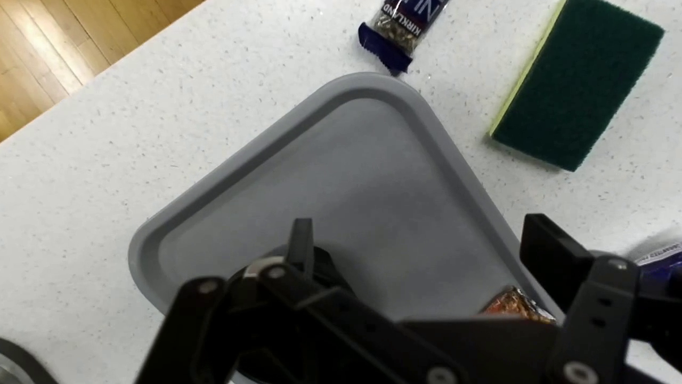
The camera is separated from the spot at pixel (412, 236) by 33.8 cm.
The spot at pixel (452, 167) has a depth from the camera of 29.8 cm.
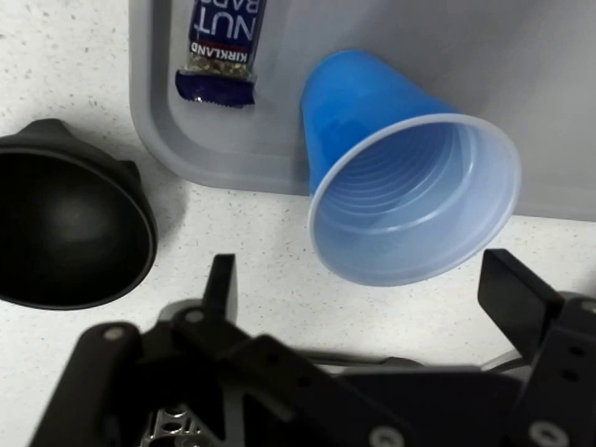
The camera is separated from the spot at pixel (110, 58) by 25.2 cm.
The black bowl at pixel (40, 223) has a depth from the camera of 29.3 cm.
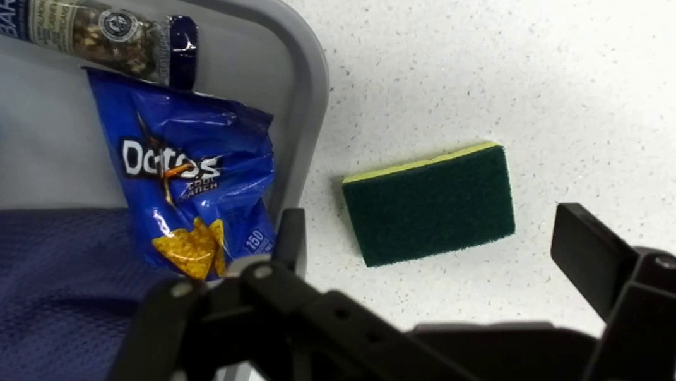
The camera is separated from the grey tray at pixel (312, 72) by 27.4 cm.
The spot at pixel (183, 315) has a depth from the camera of 9.8 cm.
